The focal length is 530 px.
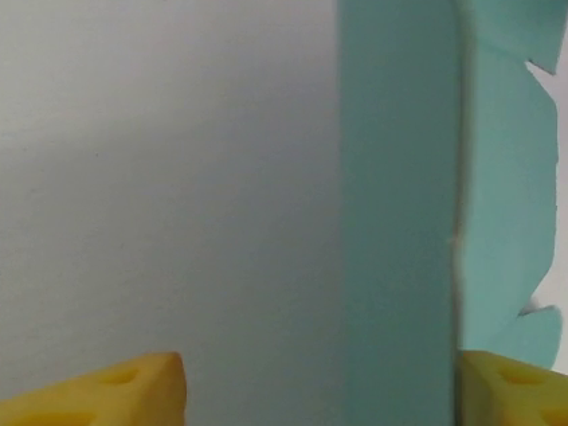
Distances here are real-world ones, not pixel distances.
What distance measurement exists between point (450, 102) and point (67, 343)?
4.05 inches

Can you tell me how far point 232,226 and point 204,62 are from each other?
55mm

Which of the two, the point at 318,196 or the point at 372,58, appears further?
the point at 318,196

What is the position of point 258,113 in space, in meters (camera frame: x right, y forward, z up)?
(-0.009, 0.179, 0.034)

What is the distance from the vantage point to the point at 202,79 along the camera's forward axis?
16.8 cm

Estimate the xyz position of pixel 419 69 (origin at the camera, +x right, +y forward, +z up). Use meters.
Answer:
(0.021, 0.081, 0.022)

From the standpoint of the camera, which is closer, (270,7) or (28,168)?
(28,168)

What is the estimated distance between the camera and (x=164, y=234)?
0.149 m

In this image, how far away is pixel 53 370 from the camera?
125mm

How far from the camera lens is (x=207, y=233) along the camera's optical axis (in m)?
0.157

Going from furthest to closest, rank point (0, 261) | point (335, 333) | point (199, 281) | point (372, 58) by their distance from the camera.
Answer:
point (335, 333), point (199, 281), point (0, 261), point (372, 58)

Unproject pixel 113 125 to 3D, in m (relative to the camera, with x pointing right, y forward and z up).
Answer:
(-0.048, 0.147, 0.025)

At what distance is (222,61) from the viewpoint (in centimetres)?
17.5

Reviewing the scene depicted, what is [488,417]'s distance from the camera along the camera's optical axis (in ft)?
0.244

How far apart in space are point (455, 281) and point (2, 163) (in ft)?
0.355

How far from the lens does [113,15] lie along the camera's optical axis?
0.509 ft

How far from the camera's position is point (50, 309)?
0.128 meters

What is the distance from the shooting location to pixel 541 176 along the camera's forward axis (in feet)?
0.859

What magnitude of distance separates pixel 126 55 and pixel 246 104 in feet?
0.137

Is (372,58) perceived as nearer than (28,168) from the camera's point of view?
Yes

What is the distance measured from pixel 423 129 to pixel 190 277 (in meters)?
0.089

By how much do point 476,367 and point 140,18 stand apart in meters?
0.137

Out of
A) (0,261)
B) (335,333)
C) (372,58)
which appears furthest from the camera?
(335,333)
